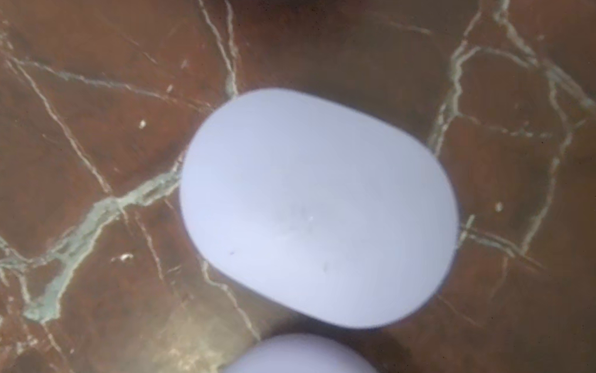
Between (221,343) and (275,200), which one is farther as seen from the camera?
(221,343)

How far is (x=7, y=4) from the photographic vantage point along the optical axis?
0.131m

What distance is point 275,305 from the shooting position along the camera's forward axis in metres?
0.104

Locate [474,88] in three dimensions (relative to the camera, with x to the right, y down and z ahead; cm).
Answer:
(4.5, -2.3, 10.5)

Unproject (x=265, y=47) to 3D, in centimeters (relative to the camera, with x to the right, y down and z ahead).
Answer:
(-0.9, -3.5, 11.5)

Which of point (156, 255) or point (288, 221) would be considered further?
point (156, 255)

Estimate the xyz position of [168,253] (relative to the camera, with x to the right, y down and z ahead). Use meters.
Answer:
(-0.036, 0.018, 0.110)

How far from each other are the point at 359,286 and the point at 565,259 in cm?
5.6

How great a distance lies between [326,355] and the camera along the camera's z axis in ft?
0.278

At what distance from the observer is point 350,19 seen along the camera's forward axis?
113mm

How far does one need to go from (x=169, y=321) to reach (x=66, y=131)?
0.203 ft

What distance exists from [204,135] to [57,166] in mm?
61

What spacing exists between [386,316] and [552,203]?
54 mm

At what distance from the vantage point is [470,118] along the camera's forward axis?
4.10 inches

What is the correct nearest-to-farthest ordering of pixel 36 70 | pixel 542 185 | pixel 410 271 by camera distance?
pixel 410 271 → pixel 542 185 → pixel 36 70

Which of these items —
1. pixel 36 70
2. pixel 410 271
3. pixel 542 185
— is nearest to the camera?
pixel 410 271

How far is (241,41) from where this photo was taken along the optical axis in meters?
0.117

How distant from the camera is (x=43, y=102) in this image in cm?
12.4

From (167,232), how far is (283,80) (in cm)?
5.1

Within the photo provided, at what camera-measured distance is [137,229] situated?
4.45 inches

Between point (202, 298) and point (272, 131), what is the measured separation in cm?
5.0

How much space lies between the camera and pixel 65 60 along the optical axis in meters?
0.125

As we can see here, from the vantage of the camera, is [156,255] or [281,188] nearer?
[281,188]
